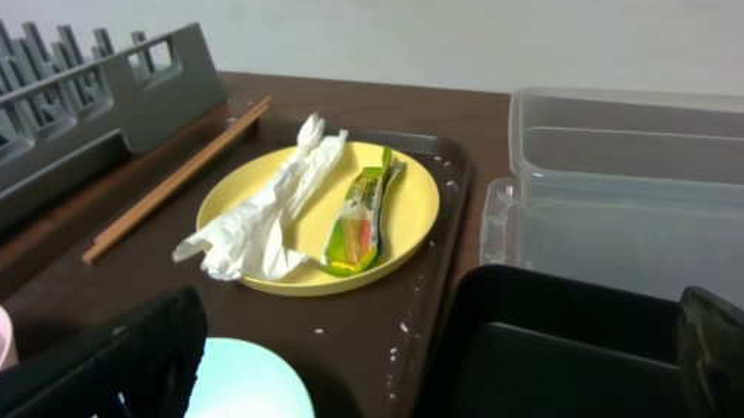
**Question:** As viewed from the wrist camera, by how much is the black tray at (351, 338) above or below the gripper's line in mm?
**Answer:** Around 152 mm down, I think.

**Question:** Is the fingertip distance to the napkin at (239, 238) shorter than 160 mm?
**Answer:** No

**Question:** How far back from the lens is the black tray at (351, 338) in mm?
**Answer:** 290 mm from the camera.

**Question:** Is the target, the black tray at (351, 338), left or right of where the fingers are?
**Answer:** Confirmed: left.

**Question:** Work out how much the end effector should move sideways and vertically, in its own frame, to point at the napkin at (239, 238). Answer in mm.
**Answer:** Shift 128 mm left and 109 mm down.

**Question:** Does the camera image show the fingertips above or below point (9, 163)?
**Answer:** In the camera image, the fingertips are below point (9, 163).

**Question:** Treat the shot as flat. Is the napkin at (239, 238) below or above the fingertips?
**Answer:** In the shot, the napkin at (239, 238) is above the fingertips.

